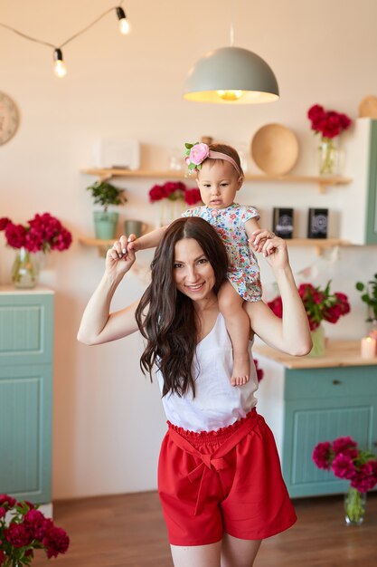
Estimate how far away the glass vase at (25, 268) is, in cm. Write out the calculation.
Opposite edges: (23, 248), (23, 289)
Real size: about 20.3 cm
Size in the image = 289 - 248 = 41 px
Focal length: about 780 px
Depth = focal length * real size / size in the image = 780 * 20.3 / 41 = 386.2 cm
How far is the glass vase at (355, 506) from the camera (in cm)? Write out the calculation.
Opposite edges: (351, 487), (348, 525)
Real size: about 19.6 cm
Size in the image = sqrt((351 - 348)^2 + (525 - 487)^2) = 38 px
Depth = focal length * real size / size in the image = 780 * 19.6 / 38 = 402.3 cm
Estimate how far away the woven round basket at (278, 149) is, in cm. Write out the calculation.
Opposite edges: (274, 123), (274, 176)
Real size: about 29.5 cm
Size in the image = 176 - 123 = 53 px
Depth = focal length * real size / size in the image = 780 * 29.5 / 53 = 434.2 cm
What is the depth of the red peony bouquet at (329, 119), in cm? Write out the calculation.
Opposite edges: (307, 112), (349, 127)
Real size: about 25.1 cm
Size in the image = sqrt((349 - 307)^2 + (127 - 112)^2) = 45 px
Depth = focal length * real size / size in the image = 780 * 25.1 / 45 = 435.1 cm
